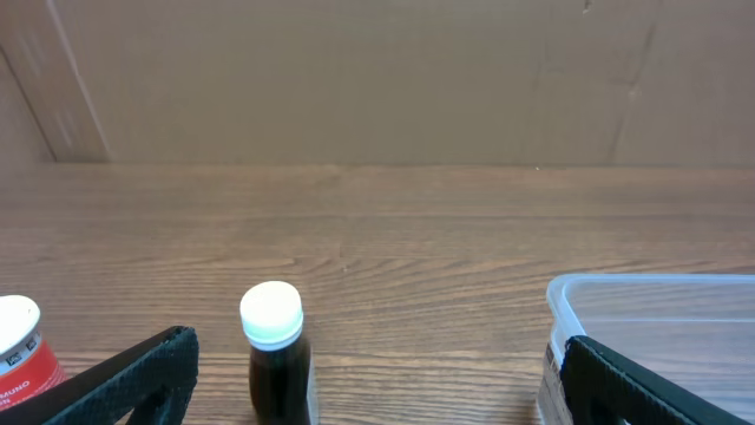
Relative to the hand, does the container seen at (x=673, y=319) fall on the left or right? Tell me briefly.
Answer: right
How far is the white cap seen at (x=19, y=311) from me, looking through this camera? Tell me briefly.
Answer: Roughly 0.149 meters.
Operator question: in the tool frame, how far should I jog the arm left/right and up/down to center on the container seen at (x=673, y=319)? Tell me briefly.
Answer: Go 0.184 meters right and 0.091 meters down.
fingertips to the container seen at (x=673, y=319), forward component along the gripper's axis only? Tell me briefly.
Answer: Approx. 0.114 meters.
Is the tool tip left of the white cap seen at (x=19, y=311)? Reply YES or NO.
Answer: NO
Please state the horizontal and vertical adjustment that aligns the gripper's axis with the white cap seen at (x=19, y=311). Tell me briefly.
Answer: The gripper should go 0.141 meters left and 0.028 meters down.
